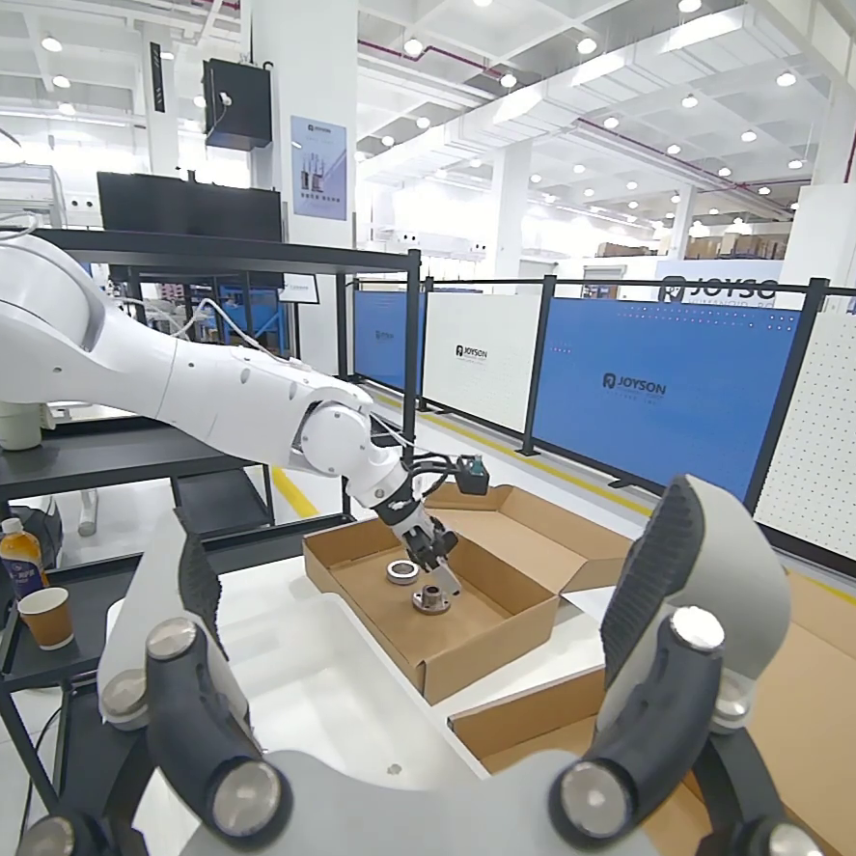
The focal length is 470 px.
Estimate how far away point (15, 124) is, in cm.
423.4
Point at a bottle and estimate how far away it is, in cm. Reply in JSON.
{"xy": [19, 551], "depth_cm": 80.4}
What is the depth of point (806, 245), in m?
3.03
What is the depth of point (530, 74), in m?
4.24
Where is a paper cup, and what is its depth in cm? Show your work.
Pixel: (45, 611)
Edge pixels: (41, 590), (49, 650)
Apparent size = √((49 − 41)² + (650 − 590)²) = 61 px
True size ≈ 10.1 cm
Distance = focal length × true size ÷ apparent size = 470 × 10.1 ÷ 61 = 77.8 cm
